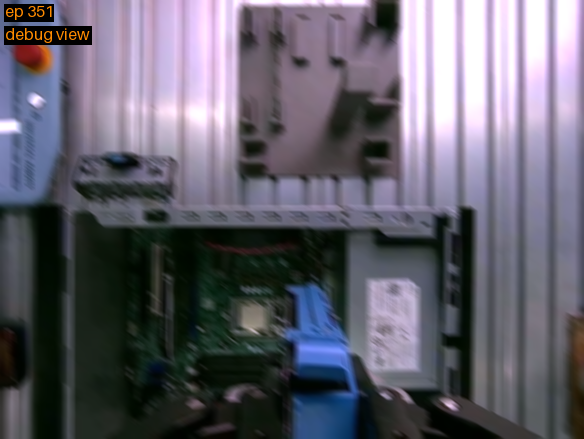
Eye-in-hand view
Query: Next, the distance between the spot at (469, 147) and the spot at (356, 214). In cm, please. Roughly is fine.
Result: 26 cm
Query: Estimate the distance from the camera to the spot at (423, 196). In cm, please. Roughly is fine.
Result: 46 cm
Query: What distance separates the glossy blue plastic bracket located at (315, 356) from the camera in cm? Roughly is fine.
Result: 12 cm
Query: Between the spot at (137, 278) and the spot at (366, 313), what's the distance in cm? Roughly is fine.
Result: 29 cm
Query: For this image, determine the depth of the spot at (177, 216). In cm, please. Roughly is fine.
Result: 29 cm
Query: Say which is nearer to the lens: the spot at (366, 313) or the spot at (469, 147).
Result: The spot at (366, 313)
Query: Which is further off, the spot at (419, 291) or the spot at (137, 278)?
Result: The spot at (137, 278)
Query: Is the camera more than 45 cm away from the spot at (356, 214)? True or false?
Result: False
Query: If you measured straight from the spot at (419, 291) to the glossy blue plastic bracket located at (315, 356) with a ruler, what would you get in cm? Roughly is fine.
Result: 21 cm
